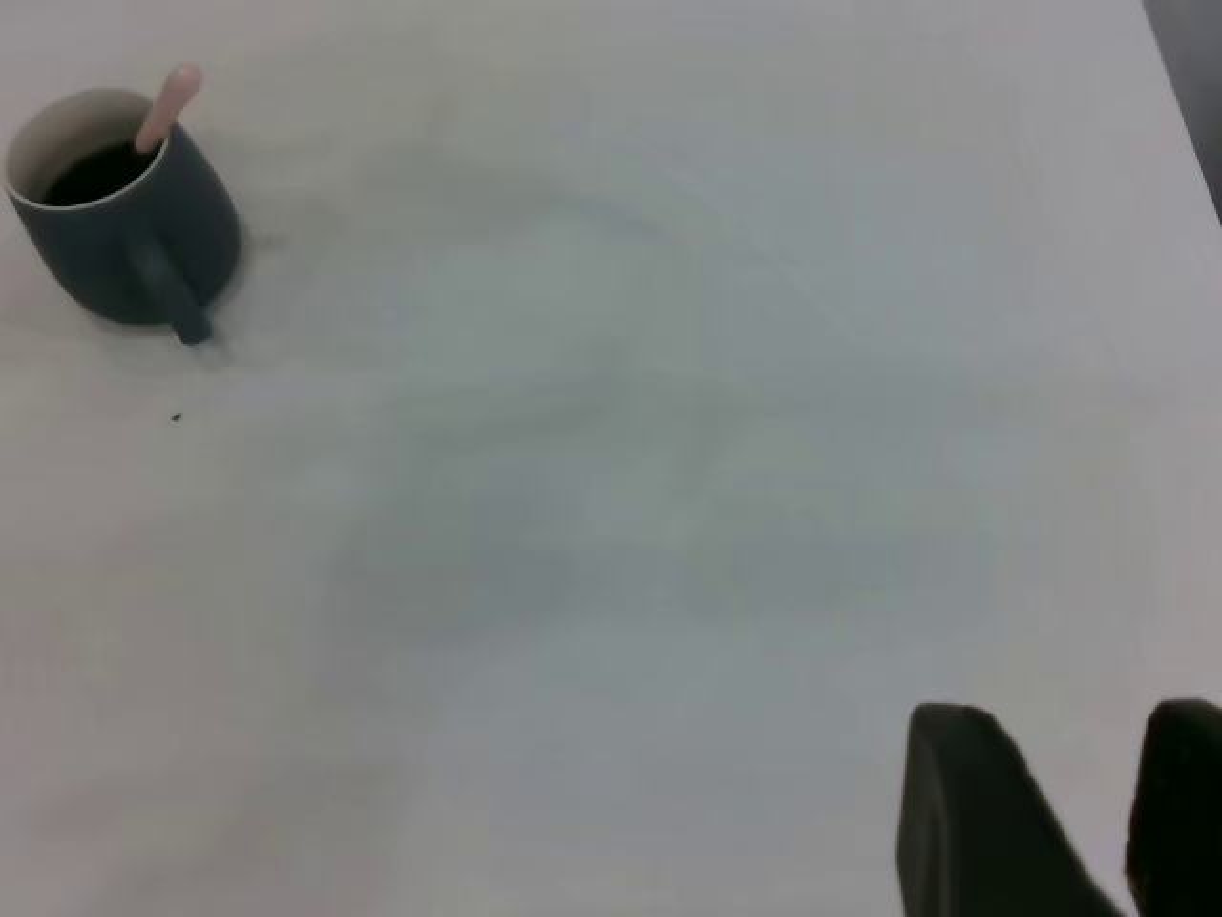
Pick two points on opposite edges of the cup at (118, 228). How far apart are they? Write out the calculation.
Real span ≈ 9.0 cm
Edge pixels: (52, 273), (211, 167)
Span in pixels = √((211 − 52)² + (273 − 167)²) = 191 px
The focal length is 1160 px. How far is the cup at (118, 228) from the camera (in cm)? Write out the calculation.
Distance = focal length × real span / span in pixels = 1160 × 9.0 / 191 = 54.7 cm
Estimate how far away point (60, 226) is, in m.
0.525
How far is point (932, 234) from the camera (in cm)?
60.9
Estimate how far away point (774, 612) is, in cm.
50.6
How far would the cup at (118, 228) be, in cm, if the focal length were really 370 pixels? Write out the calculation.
Distance = focal length × real span / span in pixels = 370 × 9.0 / 191 = 17.4 cm
